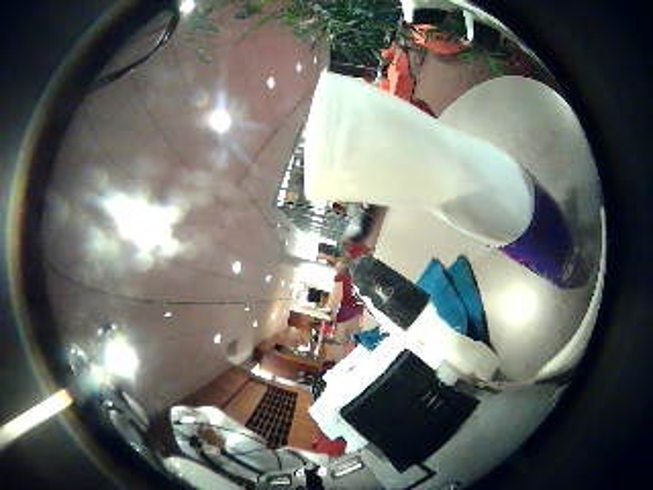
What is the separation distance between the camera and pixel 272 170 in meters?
3.939

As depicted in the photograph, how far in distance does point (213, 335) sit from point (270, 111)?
539.0cm

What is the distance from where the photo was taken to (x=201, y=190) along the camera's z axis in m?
2.024

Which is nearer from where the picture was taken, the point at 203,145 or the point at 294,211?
the point at 203,145

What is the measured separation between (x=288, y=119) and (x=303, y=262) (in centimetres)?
484.2

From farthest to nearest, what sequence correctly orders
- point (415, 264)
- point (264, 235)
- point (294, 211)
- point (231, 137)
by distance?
point (294, 211), point (264, 235), point (231, 137), point (415, 264)

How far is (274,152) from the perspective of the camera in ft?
12.294

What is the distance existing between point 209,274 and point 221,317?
1174mm

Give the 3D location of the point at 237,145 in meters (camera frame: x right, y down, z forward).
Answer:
(-1.674, -1.847, 2.492)

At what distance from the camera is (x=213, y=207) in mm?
2370

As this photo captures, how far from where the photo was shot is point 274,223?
4.678 metres

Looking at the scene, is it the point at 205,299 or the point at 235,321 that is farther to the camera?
the point at 235,321

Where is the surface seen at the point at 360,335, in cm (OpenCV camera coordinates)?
(8.1, 21.1, 30.8)

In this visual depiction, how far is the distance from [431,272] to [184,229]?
2.857m

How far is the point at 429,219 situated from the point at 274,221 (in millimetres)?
4694

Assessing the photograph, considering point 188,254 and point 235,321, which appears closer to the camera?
point 188,254

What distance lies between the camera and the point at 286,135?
13.251 ft

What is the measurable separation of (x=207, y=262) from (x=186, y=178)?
151.6 centimetres

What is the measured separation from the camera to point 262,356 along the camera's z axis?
4.452 m

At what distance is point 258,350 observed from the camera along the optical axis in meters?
4.679

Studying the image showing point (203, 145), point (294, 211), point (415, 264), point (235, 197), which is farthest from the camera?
point (294, 211)

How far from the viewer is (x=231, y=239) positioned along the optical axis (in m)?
3.017

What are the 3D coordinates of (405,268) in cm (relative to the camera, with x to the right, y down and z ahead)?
(24.6, 8.4, 43.5)
